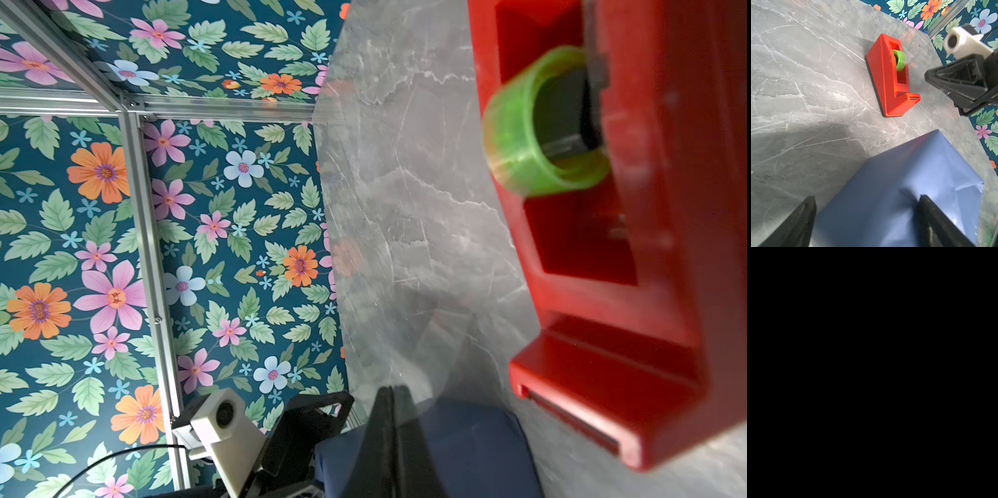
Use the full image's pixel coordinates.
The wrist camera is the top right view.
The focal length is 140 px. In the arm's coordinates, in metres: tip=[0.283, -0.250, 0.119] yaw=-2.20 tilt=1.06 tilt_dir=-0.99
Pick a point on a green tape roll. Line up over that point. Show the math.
Green tape roll: pixel (899, 59)
Going straight down, the gripper lands at: (866, 204)
Gap right in the image ~ 0.100 m
Gap up in the image ~ 0.238 m
Image right, in the arm's axes = (cos(yaw), sin(yaw)) = (cos(-2.20), sin(-2.20)) = (-0.589, -0.808)
Image up, in the arm's axes = (-sin(yaw), cos(yaw)) = (0.808, -0.589)
Move = gap right * image right + gap up * image up = 0.100 * (-0.589, -0.808) + 0.238 * (0.808, -0.589) = (0.133, -0.221) m
New position = tip + move = (0.283, -0.250) + (0.133, -0.221) = (0.416, -0.471) m
Distance to move = sqrt(0.133**2 + (-0.221)**2) = 0.258 m
Lined up before the move (within 0.02 m)? 0.258 >= 0.02, so no
